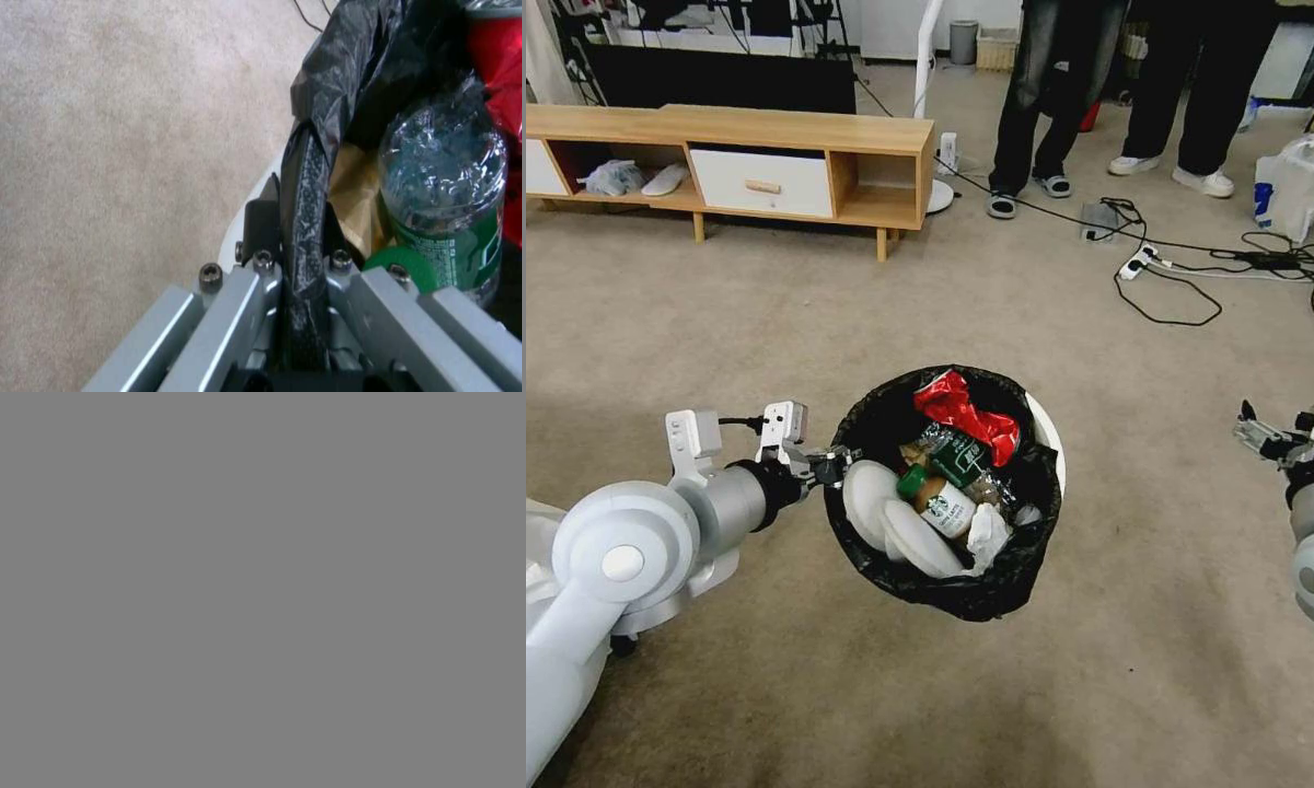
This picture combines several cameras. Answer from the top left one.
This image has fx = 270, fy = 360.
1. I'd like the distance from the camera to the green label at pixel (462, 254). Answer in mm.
~144 millimeters
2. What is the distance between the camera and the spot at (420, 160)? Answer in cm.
~14.6 centimeters
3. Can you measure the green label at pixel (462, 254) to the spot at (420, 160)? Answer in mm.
~45 millimeters
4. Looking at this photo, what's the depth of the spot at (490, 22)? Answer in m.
~0.124 meters
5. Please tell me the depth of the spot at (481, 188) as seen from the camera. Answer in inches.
~5.2 inches
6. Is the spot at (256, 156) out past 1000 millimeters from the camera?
Nope
